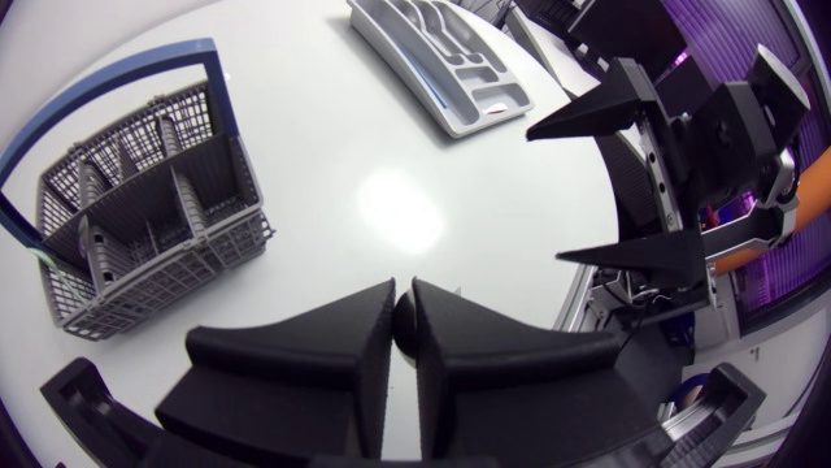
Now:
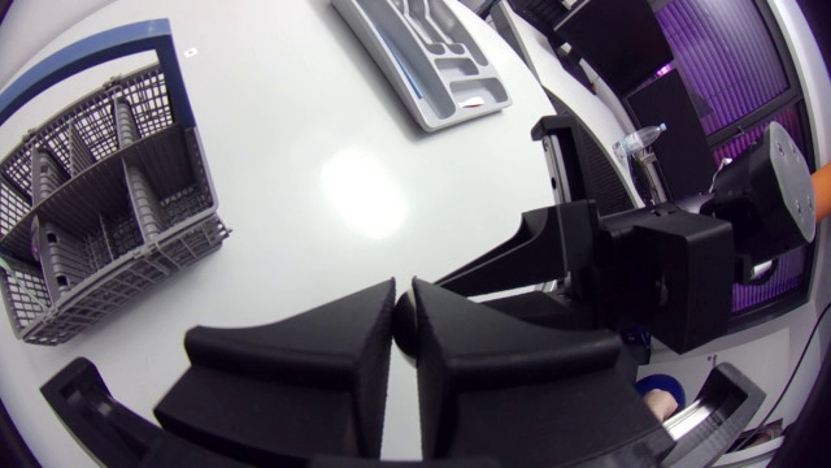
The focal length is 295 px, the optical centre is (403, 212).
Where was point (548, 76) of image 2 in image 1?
[568, 77]
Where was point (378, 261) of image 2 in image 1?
[416, 265]
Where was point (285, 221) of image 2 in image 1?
[324, 226]
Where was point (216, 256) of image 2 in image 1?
[259, 260]
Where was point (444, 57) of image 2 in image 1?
[464, 67]
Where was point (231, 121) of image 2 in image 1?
[269, 138]
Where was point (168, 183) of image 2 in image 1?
[212, 193]
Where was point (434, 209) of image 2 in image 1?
[467, 211]
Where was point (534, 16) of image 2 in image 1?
[547, 20]
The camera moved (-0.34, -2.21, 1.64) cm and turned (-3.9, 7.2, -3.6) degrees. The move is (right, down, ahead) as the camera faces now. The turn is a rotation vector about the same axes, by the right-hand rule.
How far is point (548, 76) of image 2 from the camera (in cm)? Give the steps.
In image 1: (568, 77)
Lens distortion: too large to triangulate
Depth by eye ≈ 86.9 cm
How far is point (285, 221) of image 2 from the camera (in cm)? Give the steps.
In image 1: (324, 226)
Lens distortion: small
With the camera's turn undone = (324, 226) rotated by (3.9, -7.2, 3.6) degrees = (283, 200)
Parallax in y = 200 − 221 = -21 px
Pixels from centre = 200 − 212 = -12 px
Depth = (focal length × move down − pixels from centre × move ahead) ÷ parallax = (295 × (-2.21) − (-12) × 1.64) ÷ (-21) = (-651.95 − (-19.68)) ÷ (-21) = -632.27 ÷ (-21) = 30.1 cm
